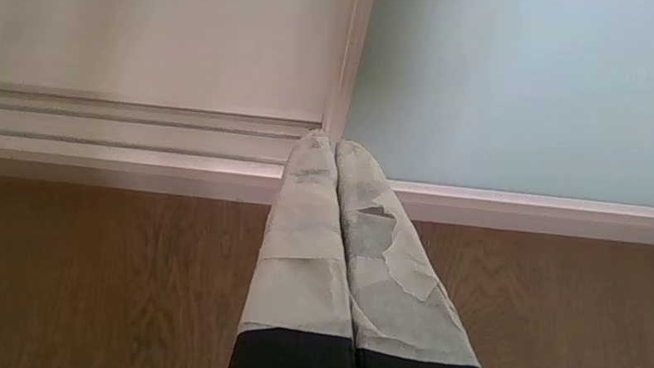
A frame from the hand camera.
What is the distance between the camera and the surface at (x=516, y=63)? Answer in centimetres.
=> 47.3
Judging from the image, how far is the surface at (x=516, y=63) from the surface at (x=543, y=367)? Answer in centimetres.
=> 42.5
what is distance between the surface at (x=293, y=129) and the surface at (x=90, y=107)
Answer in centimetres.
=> 28.3
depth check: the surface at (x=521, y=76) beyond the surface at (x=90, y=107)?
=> No.
